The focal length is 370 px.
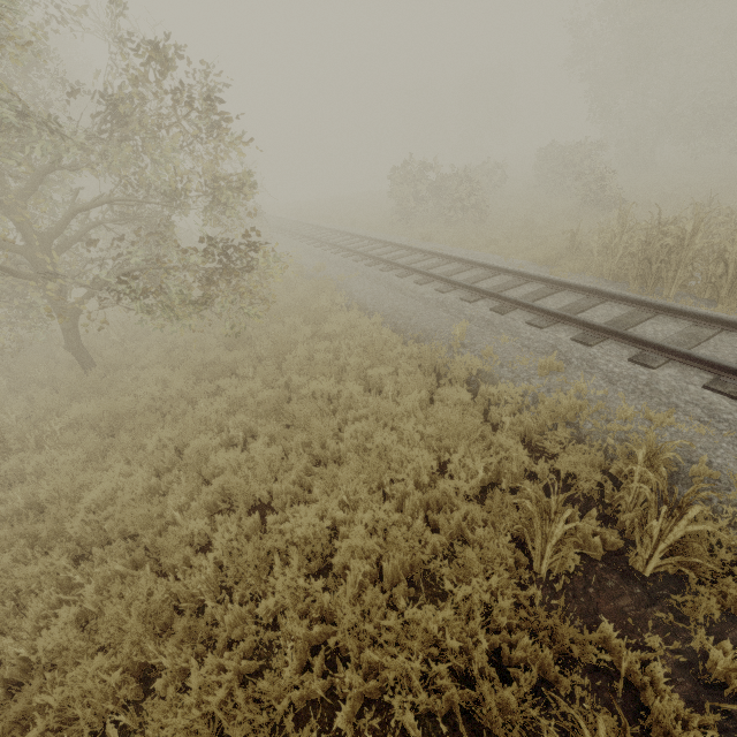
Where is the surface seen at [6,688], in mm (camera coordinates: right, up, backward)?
(-3711, -3274, -3775)

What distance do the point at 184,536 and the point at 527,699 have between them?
4119 millimetres

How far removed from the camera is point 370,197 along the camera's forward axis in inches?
1367

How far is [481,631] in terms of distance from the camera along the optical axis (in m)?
3.35

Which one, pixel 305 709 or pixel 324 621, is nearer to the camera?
pixel 305 709

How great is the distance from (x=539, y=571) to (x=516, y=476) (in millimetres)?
1238

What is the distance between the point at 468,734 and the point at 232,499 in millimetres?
3582

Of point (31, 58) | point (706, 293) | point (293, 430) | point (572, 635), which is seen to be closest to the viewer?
point (572, 635)

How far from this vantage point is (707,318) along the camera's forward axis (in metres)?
6.58

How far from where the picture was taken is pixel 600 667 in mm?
3303

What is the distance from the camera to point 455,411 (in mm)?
5816

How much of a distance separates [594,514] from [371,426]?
320 cm

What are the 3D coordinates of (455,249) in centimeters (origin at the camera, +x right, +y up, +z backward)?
(336, 461, -1425)

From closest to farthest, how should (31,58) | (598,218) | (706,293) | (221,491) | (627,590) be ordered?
(627,590)
(221,491)
(706,293)
(31,58)
(598,218)

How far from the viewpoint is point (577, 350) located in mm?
6566

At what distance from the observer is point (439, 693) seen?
3119 mm

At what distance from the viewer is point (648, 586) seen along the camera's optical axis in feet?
12.5

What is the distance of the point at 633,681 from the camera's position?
125 inches

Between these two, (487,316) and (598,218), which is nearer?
(487,316)

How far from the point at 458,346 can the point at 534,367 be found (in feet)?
5.20

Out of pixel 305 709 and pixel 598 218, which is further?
pixel 598 218

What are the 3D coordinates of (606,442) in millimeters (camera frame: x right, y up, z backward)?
(3017, -942, -4676)

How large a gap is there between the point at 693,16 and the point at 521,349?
2932cm
